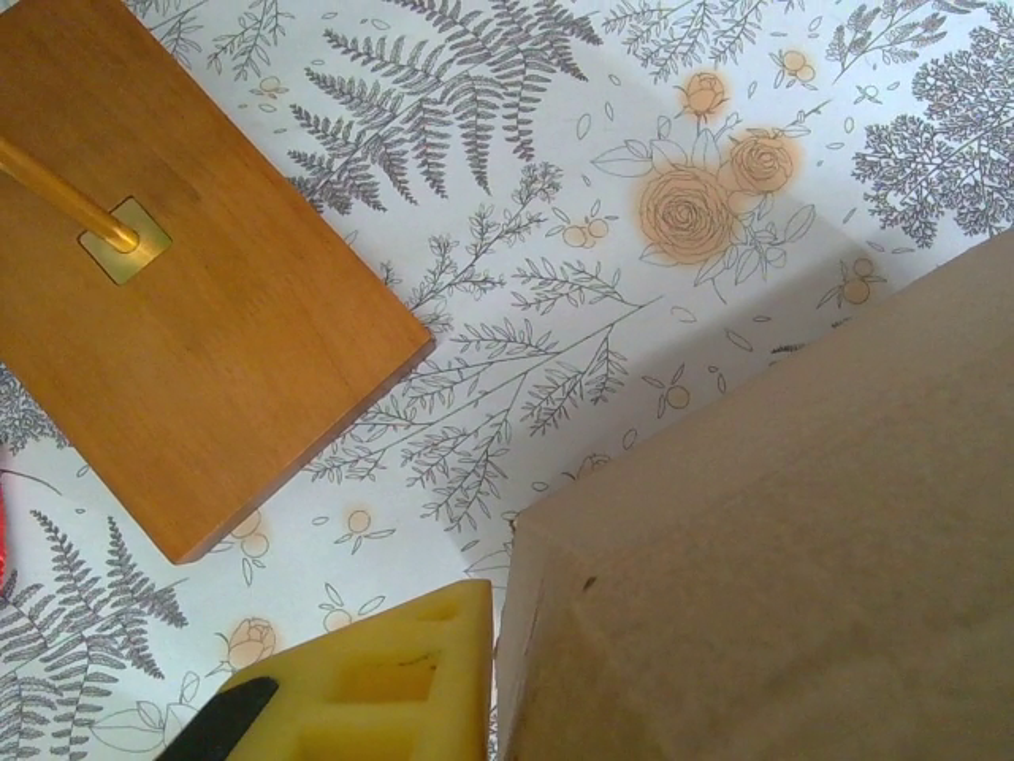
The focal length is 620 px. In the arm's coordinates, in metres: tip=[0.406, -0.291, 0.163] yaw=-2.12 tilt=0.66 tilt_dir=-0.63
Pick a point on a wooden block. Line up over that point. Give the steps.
Wooden block: pixel (202, 376)
Spot straight below the gripper: (500, 551)
Error right in the image ≈ -0.107 m
Error up in the image ≈ 0.064 m
Image right, in the arm's axes = (cos(yaw), sin(yaw)) = (cos(-2.12), sin(-2.12)) = (-0.522, -0.853)
Image up, in the arm's axes = (-sin(yaw), cos(yaw)) = (0.853, -0.522)
Move = error right × image right + error up × image up = -0.107 × (-0.522, -0.853) + 0.064 × (0.853, -0.522) = (0.110, 0.058) m
Target = tip + move = (0.406, -0.291) + (0.110, 0.058) = (0.516, -0.233) m
Length of the move = √(0.110² + 0.058²) = 0.124 m
Lined up already (within 0.02 m)? 0.124 ≥ 0.02, so no
